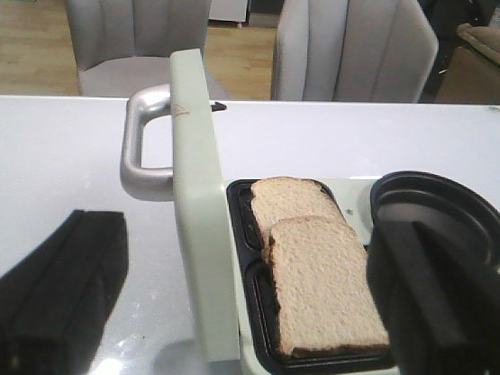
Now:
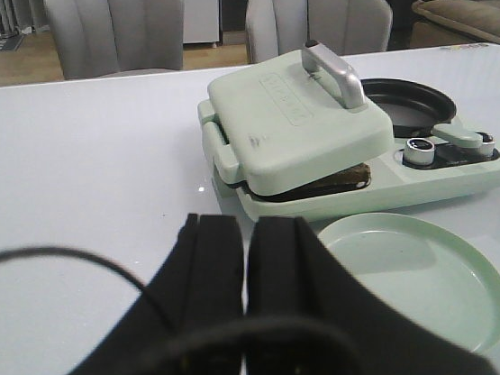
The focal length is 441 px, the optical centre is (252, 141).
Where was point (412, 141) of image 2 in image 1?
hidden
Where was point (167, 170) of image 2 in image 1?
[158, 260]
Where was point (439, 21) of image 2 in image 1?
[484, 51]
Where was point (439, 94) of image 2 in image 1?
[496, 215]
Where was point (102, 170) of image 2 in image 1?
hidden
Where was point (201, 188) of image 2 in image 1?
hidden
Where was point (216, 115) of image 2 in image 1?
hidden
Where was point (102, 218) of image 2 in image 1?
hidden
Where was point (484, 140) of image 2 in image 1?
out of view
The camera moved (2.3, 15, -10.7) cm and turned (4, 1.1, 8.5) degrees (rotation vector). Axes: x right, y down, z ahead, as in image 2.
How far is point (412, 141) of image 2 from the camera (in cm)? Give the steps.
In image 1: hidden, so can't triangulate
Depth by eye ~ 52.7 cm
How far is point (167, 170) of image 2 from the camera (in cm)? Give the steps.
In image 1: (158, 260)
Lens distortion: small
Corrected for the turn = (158, 260) rotated by (-4, -1.1, -8.5) degrees = (168, 308)
Shift in y = 308 - 170 = 138 px
Pixels from centre = 308 - 141 = 167 px
Depth = (focal length * move down - pixels from centre * move ahead) / shift = (441 * 15 - 167 * (-10.7)) / 138 = (6615 - (-1786.9)) / 138 = 8401.9 / 138 = 60.9 cm
